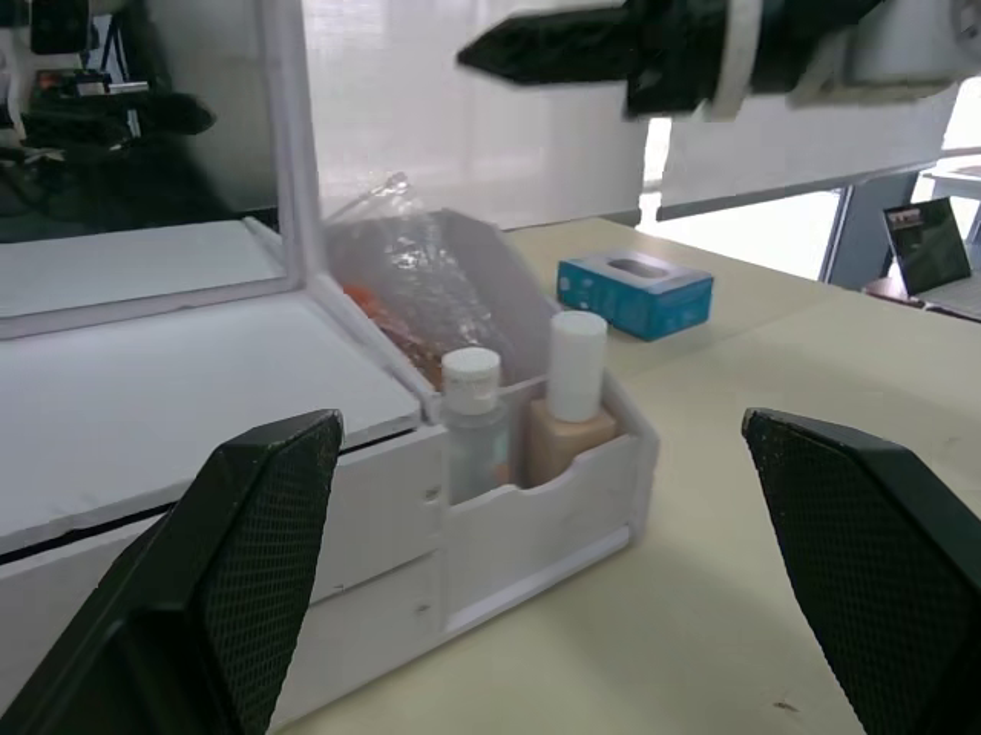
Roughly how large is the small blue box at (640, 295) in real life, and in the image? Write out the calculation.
True size ~ 14.9 cm
Edge pixels: (556, 271), (709, 316)
Size in the image = sqrt((709 - 556)**2 + (316 - 271)**2) = 159 px
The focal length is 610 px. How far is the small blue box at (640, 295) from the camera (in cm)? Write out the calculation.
Distance from the camera = focal length * true size / size in the image = 610 * 14.9 / 159 = 57.2 cm
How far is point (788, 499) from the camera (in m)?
0.09
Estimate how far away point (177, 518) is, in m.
0.07
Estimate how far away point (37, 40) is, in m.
0.21
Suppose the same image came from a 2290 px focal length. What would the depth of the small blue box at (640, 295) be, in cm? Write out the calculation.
Distance from the camera = focal length * true size / size in the image = 2290 * 14.9 / 159 = 214.6 cm
